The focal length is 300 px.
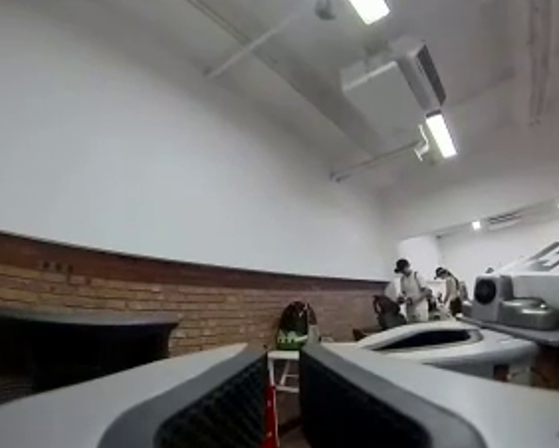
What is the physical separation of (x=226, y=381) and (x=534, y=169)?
5543 mm

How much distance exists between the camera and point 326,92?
319.3 centimetres

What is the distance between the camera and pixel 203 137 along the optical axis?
2403 mm

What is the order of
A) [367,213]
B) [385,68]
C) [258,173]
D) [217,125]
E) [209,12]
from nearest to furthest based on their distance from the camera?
1. [209,12]
2. [385,68]
3. [217,125]
4. [258,173]
5. [367,213]

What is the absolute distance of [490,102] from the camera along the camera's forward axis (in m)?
3.519

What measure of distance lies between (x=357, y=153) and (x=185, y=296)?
125.14 inches

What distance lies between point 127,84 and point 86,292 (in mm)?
1446

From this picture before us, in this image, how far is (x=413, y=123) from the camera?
289.6cm

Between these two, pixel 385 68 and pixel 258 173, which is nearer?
pixel 385 68

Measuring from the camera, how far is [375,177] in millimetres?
5030

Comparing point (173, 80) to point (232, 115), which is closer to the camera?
point (173, 80)

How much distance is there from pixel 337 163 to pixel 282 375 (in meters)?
3.000

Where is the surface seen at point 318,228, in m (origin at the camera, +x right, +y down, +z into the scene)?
(0.461, 0.063, 3.544)

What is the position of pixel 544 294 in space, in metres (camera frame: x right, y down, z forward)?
(0.154, 0.045, 0.141)

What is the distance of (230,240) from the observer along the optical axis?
2.454m

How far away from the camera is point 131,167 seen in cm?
184.4

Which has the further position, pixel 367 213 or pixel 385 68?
pixel 367 213

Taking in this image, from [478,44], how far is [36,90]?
159.98 inches

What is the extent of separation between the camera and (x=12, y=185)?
124.5cm

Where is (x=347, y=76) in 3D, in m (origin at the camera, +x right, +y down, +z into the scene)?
(0.616, -1.320, 2.438)

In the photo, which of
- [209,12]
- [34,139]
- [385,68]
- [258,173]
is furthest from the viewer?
[258,173]

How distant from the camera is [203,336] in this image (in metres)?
2.137

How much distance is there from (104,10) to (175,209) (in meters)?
1.651
